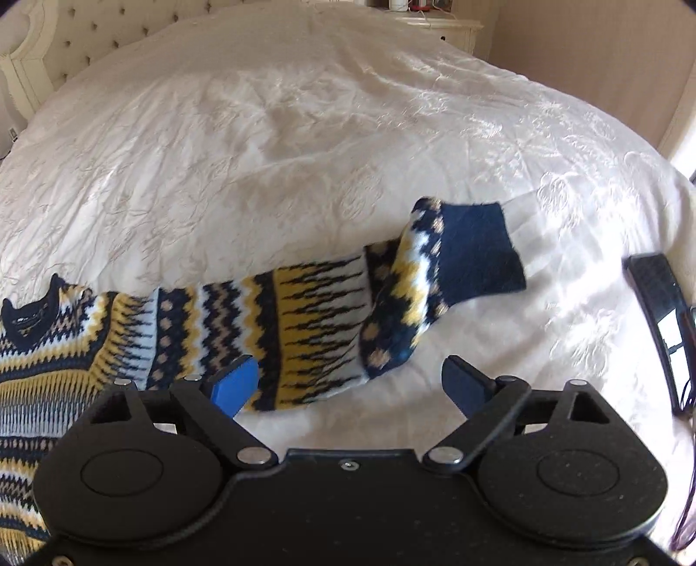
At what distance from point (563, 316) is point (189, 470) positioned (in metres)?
0.21

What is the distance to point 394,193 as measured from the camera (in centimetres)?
24.1

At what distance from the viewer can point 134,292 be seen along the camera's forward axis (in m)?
0.31

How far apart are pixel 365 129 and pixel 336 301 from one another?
0.643 feet

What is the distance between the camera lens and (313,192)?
274 mm

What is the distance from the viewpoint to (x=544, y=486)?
0.04 m

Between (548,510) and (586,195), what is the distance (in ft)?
0.82

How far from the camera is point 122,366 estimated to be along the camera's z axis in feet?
0.87

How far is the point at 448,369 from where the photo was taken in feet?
0.40

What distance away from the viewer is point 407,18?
1.03 metres

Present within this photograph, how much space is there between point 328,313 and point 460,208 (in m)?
0.12

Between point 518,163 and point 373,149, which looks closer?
point 518,163

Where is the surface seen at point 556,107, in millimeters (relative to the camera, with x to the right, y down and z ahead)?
(220, -193, 256)

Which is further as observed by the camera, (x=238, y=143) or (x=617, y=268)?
(x=238, y=143)

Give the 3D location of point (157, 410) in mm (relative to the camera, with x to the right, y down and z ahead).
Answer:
(-57, 36, 77)

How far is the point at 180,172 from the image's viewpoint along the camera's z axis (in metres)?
0.42

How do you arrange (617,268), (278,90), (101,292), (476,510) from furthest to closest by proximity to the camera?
1. (278,90)
2. (101,292)
3. (617,268)
4. (476,510)

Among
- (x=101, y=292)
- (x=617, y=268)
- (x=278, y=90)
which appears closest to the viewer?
(x=617, y=268)

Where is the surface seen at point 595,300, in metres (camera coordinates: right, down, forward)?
(0.172, 0.009, 0.180)

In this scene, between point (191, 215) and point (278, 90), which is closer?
point (191, 215)

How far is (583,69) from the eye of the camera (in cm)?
96.7

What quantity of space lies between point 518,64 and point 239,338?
1.99 metres

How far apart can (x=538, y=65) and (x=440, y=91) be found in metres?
1.53
